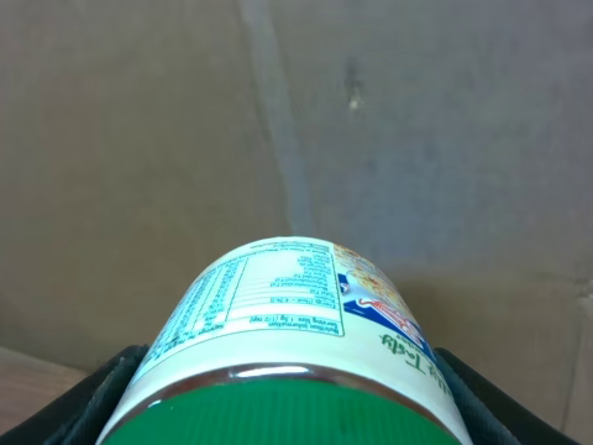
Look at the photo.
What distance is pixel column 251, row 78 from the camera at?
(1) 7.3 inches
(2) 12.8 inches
(1)
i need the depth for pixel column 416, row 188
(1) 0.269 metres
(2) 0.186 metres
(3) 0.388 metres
(2)
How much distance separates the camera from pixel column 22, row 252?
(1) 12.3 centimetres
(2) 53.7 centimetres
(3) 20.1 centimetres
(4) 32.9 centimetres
(4)
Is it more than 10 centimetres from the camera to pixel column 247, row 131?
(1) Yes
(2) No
(1)
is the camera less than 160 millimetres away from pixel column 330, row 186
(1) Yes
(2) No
(2)
